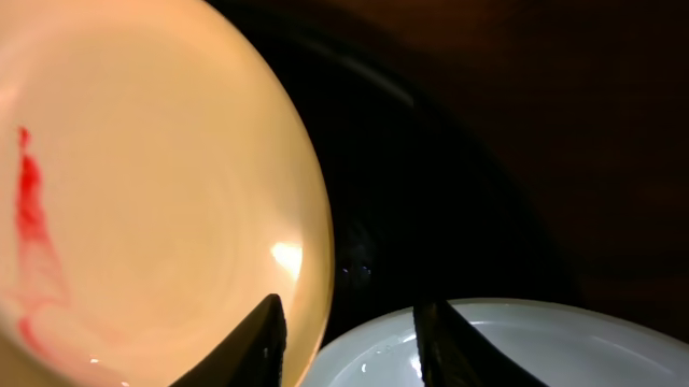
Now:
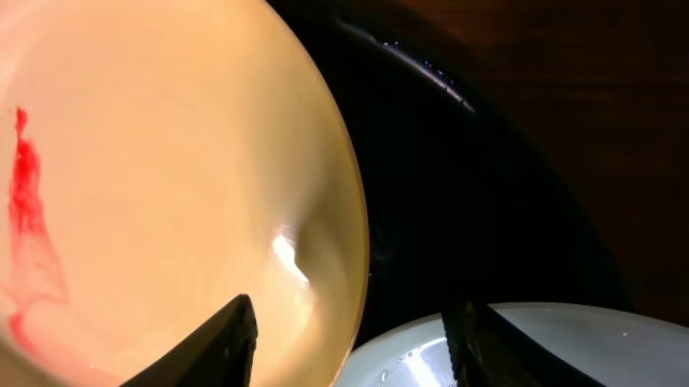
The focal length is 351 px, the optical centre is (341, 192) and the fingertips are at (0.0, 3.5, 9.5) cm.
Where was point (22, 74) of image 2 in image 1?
[24, 98]
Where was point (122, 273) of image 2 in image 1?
[118, 275]
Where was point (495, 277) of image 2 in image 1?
[458, 269]
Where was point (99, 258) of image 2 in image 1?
[97, 262]
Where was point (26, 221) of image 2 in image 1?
[30, 230]
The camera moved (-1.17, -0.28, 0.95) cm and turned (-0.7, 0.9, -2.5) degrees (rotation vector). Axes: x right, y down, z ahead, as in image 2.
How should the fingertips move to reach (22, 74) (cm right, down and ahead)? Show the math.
In image 1: (24, 98)
Lens distortion: small
Corrected for the turn = (24, 98) rotated by (0.7, -0.9, 2.5) degrees = (17, 78)
Disparity in x = 17 - 22 = -5 px, too small to triangulate
Depth by eye: about 12.0 cm
Right of the camera: about -11.1 cm
Down from the camera: about -4.1 cm
From the fingertips = (right, down, depth) - fingertips = (-11.1, -4.1, 12.0) - (0.0, 3.5, 9.5) = (-11.1, -7.6, 2.5) cm
Between the fingers? no
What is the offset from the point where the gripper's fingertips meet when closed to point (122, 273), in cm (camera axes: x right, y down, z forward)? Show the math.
In image 1: (118, 275)
Lens distortion: small
Corrected for the turn = (118, 275) rotated by (0.7, -0.9, 2.5) degrees = (107, 261)
Disparity in x = 107 - 122 = -15 px
Pixels from centre = 107 - 341 = -234 px
Depth = (focal length * move right - pixels from centre * move ahead) / disparity = (351 * (-1.17) - (-234) * 0.95) / (-15) = (-410.67 - (-222.3)) / (-15) = -188.37 / (-15) = 12.6 cm
Right of the camera: about -8.0 cm
Down from the camera: about 3.0 cm
From the fingertips = (right, down, depth) - fingertips = (-8.0, 3.0, 12.6) - (0.0, 3.5, 9.5) = (-8.0, -0.5, 3.1) cm
Between the fingers? no
